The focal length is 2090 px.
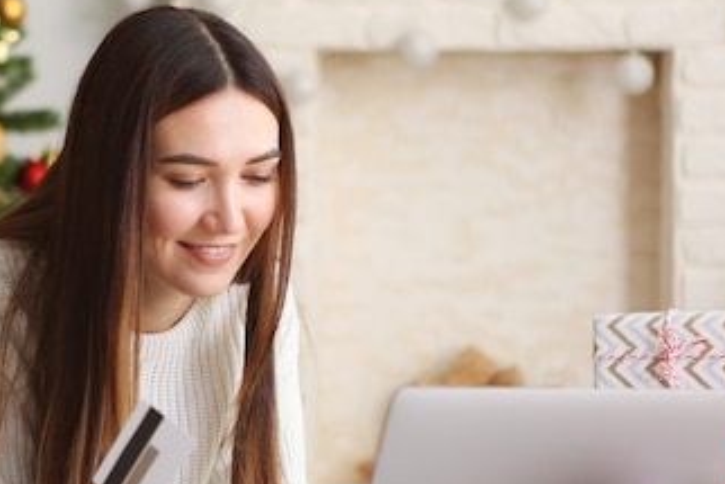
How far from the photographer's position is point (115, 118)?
6.08 ft

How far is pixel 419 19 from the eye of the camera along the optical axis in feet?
16.3

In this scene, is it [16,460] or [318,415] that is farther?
[318,415]

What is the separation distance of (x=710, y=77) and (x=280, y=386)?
3126 mm

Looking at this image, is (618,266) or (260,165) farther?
(618,266)

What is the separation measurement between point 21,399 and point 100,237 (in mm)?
168

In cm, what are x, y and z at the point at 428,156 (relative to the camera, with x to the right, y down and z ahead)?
(16, -21, 520)

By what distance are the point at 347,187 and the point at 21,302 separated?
10.9 ft

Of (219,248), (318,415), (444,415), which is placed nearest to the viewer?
(444,415)

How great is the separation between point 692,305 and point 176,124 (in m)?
3.25

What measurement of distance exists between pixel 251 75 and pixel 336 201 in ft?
10.9

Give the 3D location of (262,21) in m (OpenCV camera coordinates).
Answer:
(-0.24, -0.52, 4.94)

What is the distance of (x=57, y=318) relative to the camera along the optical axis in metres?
1.89

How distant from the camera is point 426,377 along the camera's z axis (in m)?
5.17

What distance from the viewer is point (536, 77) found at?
17.1ft

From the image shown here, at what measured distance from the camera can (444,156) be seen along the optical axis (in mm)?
5206

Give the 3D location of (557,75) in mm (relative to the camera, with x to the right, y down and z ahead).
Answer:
(477, -409, 5201)

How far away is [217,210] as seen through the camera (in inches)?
72.8

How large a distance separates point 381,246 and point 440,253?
0.15 m

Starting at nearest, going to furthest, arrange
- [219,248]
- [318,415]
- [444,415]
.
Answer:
[444,415], [219,248], [318,415]

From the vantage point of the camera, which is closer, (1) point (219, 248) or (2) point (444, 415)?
(2) point (444, 415)

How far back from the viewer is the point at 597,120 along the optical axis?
5205mm

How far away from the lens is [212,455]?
2066 mm
